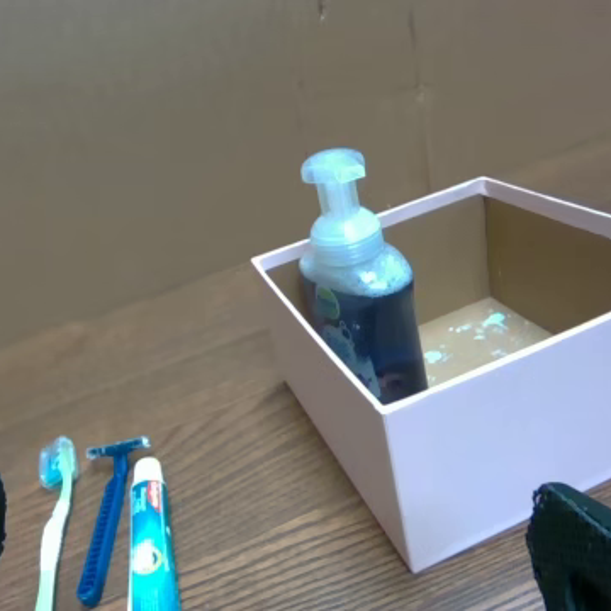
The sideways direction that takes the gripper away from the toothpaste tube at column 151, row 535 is right.
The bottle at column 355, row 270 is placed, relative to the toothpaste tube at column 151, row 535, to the right in this shot.
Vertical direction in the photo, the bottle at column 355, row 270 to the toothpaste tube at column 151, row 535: down.
